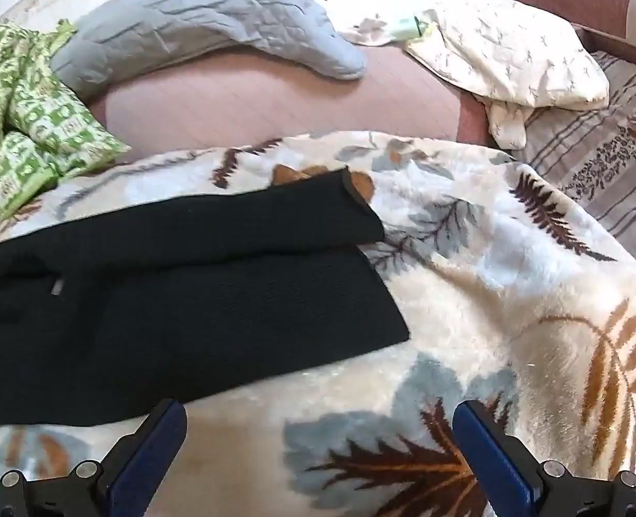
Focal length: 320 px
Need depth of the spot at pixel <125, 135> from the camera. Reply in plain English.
The depth is 46 cm.
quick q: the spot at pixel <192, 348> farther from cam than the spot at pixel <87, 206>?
no
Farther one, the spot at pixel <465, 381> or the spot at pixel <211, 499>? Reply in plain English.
The more distant is the spot at pixel <465, 381>.
